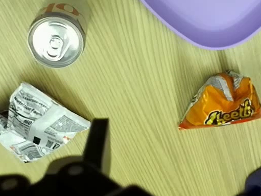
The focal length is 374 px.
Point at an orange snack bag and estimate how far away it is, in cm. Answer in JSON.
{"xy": [223, 100], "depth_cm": 45.2}
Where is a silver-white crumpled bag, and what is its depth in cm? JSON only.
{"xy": [35, 124], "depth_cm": 50.0}
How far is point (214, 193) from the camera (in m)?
0.613
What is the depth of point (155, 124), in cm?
54.2
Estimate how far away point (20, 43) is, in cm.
47.5
